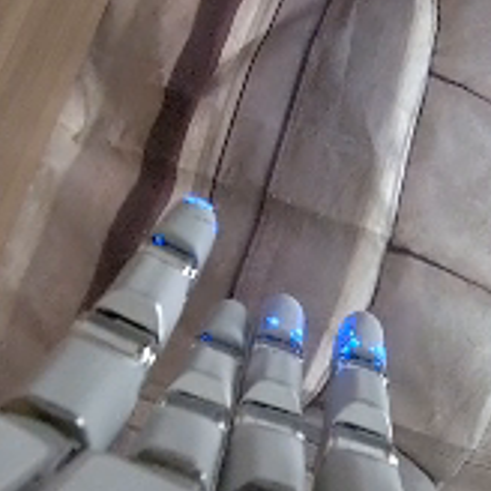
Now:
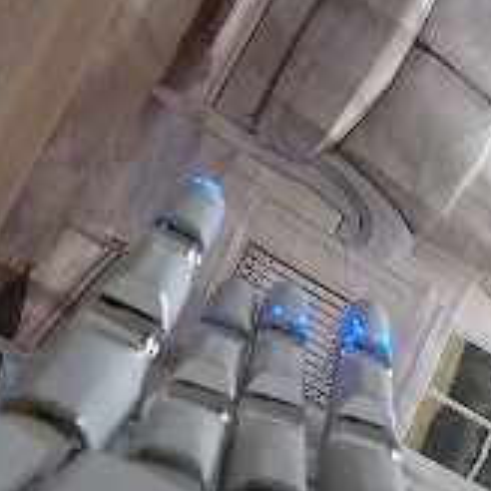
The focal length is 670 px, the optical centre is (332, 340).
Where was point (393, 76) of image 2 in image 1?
[372, 294]
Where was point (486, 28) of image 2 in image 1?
[466, 210]
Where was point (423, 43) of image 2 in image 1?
[398, 245]
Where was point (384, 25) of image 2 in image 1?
[344, 235]
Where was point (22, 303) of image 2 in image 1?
out of view
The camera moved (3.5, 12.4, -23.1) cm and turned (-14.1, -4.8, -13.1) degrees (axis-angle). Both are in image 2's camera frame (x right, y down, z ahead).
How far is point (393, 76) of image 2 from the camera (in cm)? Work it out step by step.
In image 1: (372, 294)
Lens distortion: small, but non-square pixels can throw off triangulation
Estimated depth: about 80.1 cm
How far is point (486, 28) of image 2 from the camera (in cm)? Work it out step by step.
In image 1: (466, 210)
Lens distortion: small, but non-square pixels can throw off triangulation
Estimated depth: about 83.5 cm
